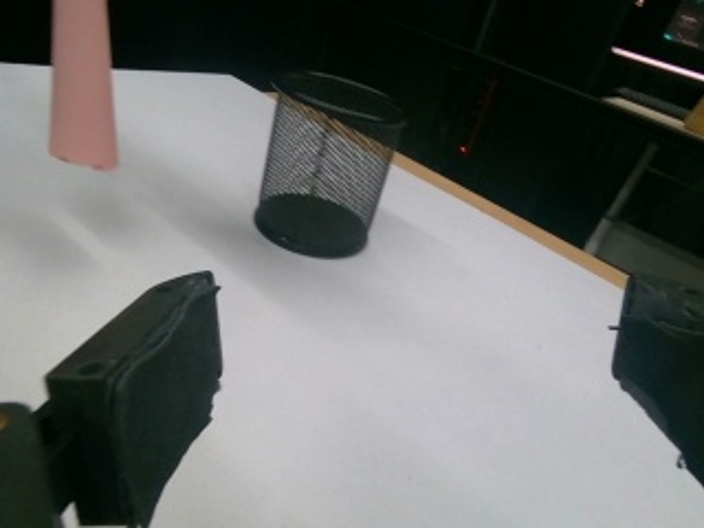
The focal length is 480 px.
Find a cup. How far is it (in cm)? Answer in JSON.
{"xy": [324, 166], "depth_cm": 28.6}
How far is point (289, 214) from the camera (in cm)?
30.6
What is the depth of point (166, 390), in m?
0.071
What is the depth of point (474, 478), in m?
0.204
